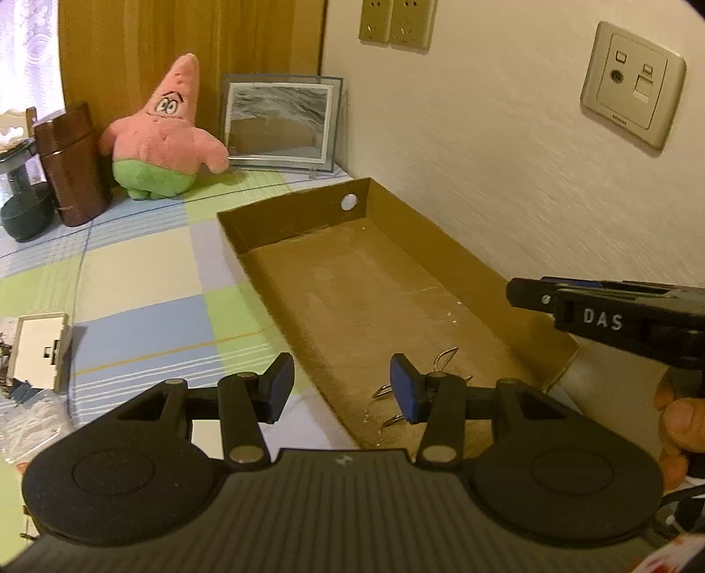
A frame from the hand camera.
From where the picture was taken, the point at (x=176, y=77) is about 40.8 cm away.
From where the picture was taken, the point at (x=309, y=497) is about 4.9 cm away.
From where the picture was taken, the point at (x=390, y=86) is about 41.4 cm away.
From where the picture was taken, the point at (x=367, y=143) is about 50.7 cm away.
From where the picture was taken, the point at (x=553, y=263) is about 27.5 cm away.
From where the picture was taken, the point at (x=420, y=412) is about 9.9 cm away.
